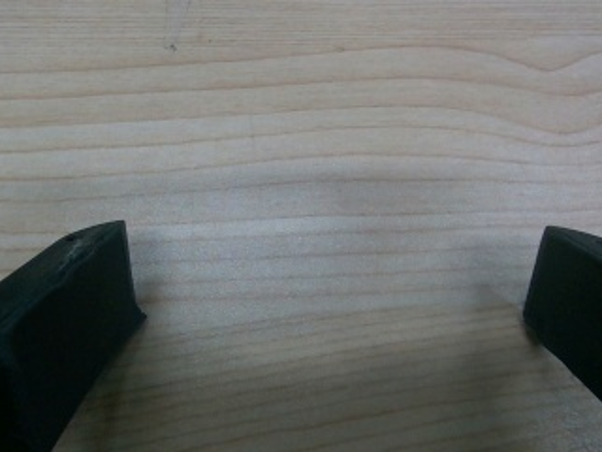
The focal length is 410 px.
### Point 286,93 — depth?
Relative to the camera, point 286,93 sits at a depth of 4.8 inches.

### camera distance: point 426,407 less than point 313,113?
Yes.

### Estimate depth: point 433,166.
The distance from the camera to point 433,166 comes out to 4.5 inches.

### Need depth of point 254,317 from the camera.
The estimated depth of point 254,317 from the camera is 3.8 inches.

